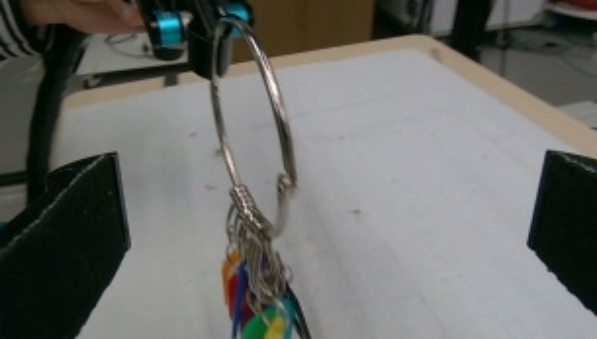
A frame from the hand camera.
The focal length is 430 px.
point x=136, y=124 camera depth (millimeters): 493
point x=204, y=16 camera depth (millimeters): 191
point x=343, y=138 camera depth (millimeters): 461
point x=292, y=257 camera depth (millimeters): 329
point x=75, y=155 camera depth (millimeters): 444
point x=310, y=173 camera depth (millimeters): 413
